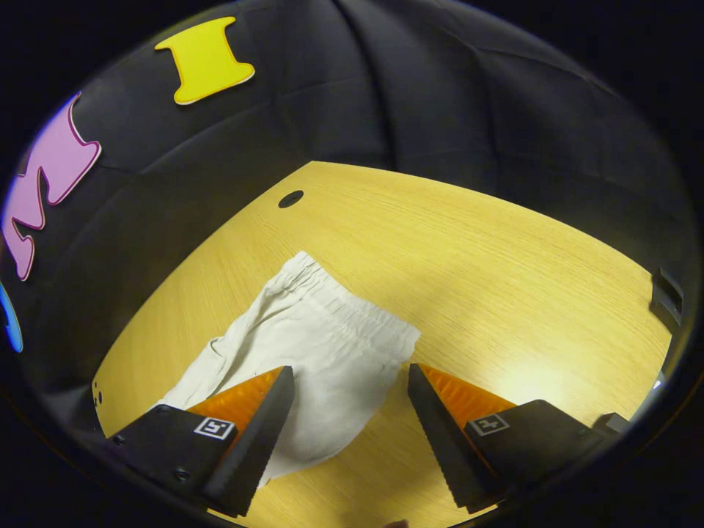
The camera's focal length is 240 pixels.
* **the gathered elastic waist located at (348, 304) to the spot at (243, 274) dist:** 0.178 metres
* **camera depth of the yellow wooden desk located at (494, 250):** 0.195 metres
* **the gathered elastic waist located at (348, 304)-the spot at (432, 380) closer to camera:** the spot at (432, 380)
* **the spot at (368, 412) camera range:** 0.137 metres
